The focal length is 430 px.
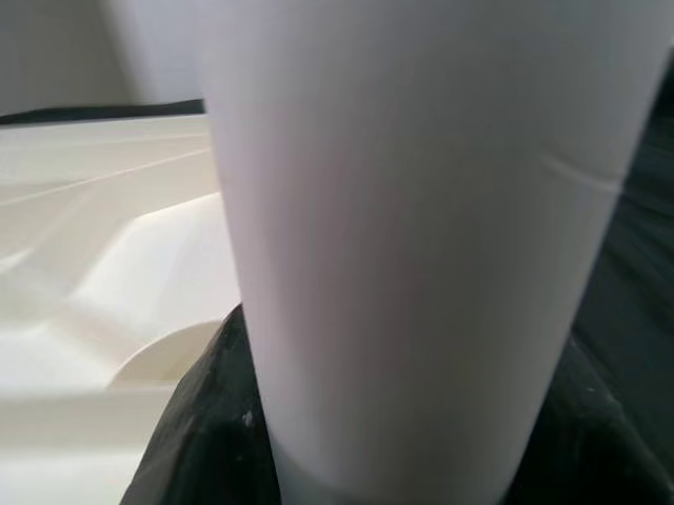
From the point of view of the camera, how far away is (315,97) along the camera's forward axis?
0.044 m

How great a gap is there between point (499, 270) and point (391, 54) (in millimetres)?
29

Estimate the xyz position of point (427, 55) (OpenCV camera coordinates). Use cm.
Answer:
(0.9, -1.8, 4.1)

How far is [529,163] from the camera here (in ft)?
0.157

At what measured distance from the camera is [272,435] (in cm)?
6.1

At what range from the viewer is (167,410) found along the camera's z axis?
0.061 m

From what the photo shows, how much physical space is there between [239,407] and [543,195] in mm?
48

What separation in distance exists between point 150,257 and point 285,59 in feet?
0.714

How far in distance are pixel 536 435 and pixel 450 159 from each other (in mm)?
42

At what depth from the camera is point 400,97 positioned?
0.043 metres

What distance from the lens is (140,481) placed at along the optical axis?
0.182 ft

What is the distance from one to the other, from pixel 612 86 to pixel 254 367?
0.192ft

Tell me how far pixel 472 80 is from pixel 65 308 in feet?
0.748

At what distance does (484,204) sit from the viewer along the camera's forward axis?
4.8 centimetres

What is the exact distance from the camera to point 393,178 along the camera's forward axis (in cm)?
4.7

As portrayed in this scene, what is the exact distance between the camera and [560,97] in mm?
46

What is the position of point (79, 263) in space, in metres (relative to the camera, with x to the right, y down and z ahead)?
(-0.140, 0.010, 0.229)

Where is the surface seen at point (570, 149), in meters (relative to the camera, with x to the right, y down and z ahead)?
(0.028, -0.012, 0.051)
